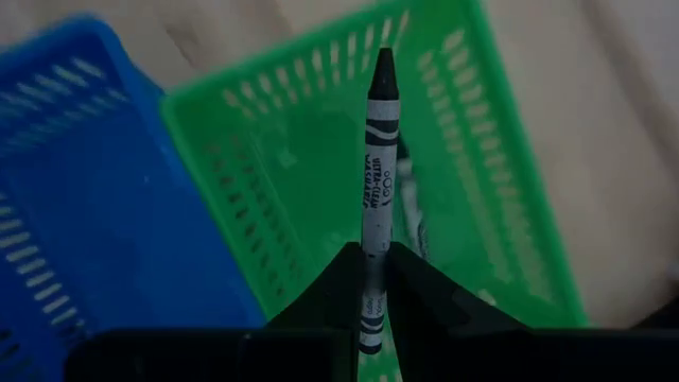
the point at (42,202) depth (cm): 16.2
the point at (268,123) z-depth (cm): 16.4
the point at (31,196) camera depth (cm): 16.1
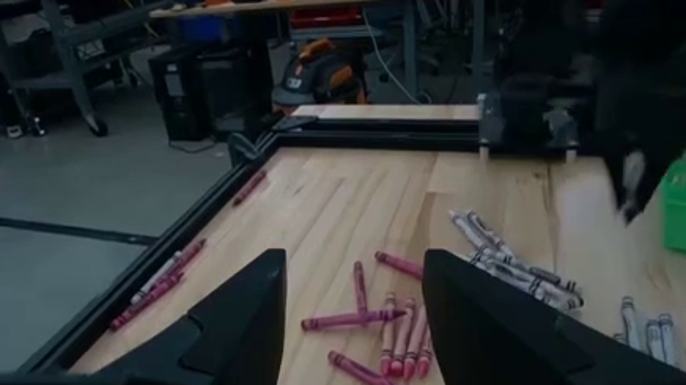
the point at (54,300) depth (cm): 190.0
the point at (480,29) z-depth (cm): 257.7
the point at (107,40) camera depth (cm): 365.8
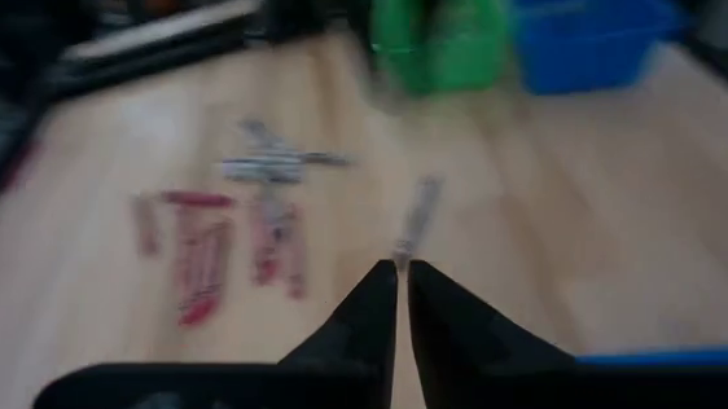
the point at (597,53) depth (cm): 33.0
the point at (341,49) z-depth (cm): 50.8
the point at (223,227) camera depth (cm): 35.3
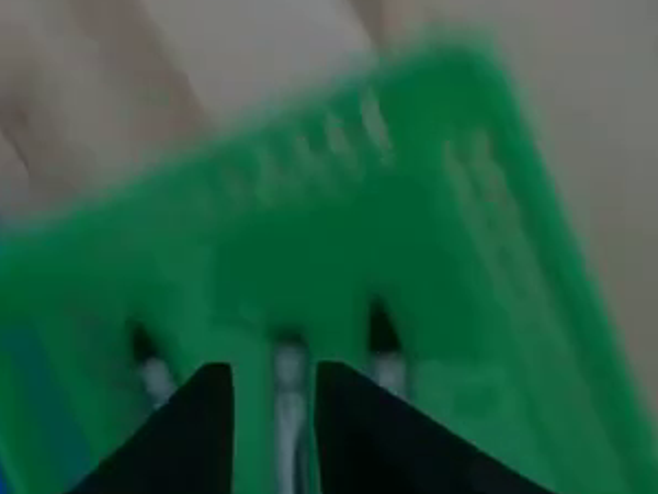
the point at (468,339) depth (cm): 17.4
the point at (360,82) z-depth (cm): 11.9
the point at (316,110) camera depth (cm): 11.9
